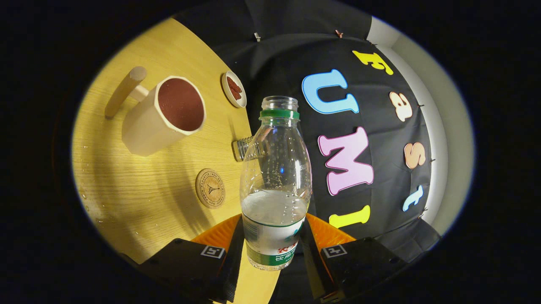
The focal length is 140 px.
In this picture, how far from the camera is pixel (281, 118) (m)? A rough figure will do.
0.10 m
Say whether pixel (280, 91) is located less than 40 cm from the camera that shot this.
no
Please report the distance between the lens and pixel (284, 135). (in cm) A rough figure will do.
10 cm
